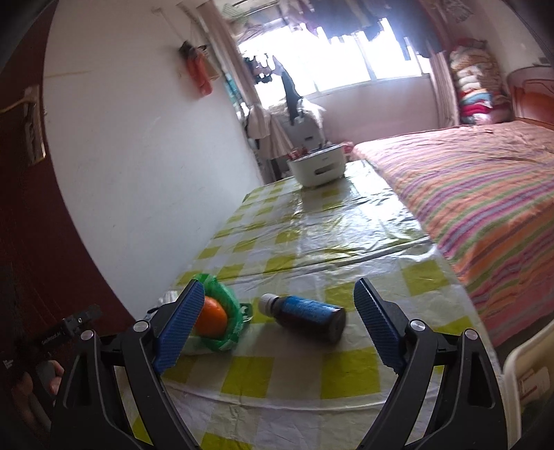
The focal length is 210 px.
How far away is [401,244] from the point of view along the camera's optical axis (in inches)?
12.07

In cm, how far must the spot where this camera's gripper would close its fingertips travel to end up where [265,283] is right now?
23.1

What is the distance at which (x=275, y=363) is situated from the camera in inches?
7.94

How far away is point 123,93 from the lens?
53.7 cm

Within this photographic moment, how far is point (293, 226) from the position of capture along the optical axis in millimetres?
520

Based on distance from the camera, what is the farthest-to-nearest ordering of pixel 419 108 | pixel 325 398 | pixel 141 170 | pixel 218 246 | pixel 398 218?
pixel 419 108 > pixel 141 170 > pixel 218 246 > pixel 398 218 > pixel 325 398

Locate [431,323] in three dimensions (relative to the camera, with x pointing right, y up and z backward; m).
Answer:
(0.164, -0.103, -0.167)

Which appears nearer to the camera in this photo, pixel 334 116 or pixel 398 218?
pixel 398 218

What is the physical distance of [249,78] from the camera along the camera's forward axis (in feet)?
4.93

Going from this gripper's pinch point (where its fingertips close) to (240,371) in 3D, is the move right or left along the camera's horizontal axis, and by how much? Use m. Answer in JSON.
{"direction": "left", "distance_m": 0.045}

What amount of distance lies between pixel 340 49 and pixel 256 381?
3.02m

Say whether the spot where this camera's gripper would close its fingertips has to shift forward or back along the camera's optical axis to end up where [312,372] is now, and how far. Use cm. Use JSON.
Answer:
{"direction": "forward", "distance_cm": 4.9}

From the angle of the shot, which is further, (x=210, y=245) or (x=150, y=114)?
(x=150, y=114)

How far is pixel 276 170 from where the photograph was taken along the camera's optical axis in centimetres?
219.6

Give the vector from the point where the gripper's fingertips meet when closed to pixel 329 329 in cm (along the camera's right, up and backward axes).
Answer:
(4.8, -6.3, -5.8)

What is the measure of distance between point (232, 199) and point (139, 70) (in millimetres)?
904

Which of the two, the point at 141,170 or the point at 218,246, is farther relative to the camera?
the point at 141,170

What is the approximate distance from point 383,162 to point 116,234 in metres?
1.02

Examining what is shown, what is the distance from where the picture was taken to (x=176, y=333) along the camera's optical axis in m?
0.08

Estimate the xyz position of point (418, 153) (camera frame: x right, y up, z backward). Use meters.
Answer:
(0.583, 0.304, -0.707)

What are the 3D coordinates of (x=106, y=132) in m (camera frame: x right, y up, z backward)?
(-0.574, 0.316, -0.486)

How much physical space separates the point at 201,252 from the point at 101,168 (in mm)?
431

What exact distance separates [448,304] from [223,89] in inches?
69.77

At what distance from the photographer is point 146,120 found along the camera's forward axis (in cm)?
66.4

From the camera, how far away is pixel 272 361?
8.10 inches

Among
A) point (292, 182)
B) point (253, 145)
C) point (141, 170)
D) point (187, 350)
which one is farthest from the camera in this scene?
point (253, 145)

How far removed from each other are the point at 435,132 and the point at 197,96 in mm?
1519
